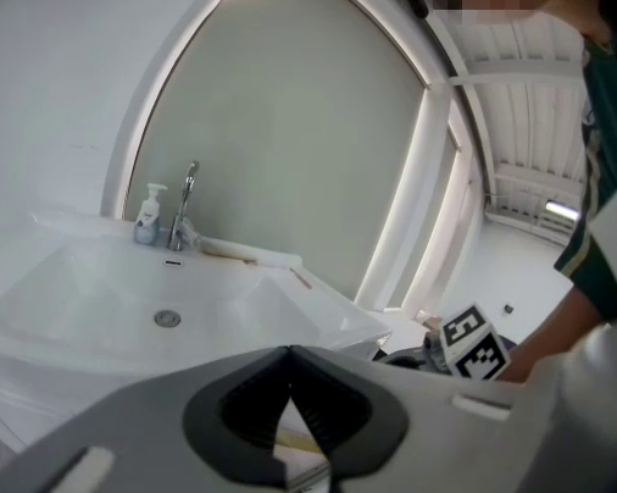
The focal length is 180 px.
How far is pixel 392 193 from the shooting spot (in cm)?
135.5

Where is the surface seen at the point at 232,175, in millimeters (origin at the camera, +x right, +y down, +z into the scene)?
(-309, -302, 699)

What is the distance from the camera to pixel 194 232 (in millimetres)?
450

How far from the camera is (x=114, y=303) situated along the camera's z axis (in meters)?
0.30

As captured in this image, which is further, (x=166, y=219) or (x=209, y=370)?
(x=166, y=219)

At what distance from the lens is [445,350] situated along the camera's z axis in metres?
0.19

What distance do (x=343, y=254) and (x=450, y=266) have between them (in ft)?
6.37

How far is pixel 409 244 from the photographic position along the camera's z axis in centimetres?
136.8

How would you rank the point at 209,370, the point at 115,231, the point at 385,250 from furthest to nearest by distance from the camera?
the point at 385,250
the point at 115,231
the point at 209,370

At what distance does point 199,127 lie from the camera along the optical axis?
1.880 ft

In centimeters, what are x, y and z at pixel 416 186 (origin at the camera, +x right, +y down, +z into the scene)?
(82.6, -46.3, 130.6)

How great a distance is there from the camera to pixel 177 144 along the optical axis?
54.6cm

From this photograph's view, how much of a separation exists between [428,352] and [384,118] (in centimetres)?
139.5

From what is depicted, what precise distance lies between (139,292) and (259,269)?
394mm

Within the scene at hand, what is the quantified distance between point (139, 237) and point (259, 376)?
54.4 cm

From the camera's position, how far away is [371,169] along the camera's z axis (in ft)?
3.78

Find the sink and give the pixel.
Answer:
(73, 304)

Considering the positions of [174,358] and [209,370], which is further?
[174,358]
